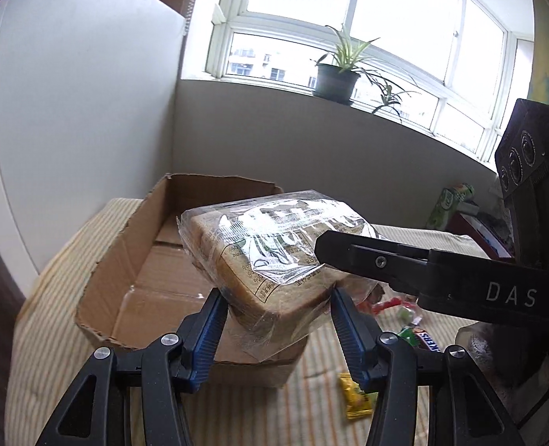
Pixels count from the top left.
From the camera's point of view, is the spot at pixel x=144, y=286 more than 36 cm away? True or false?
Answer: false
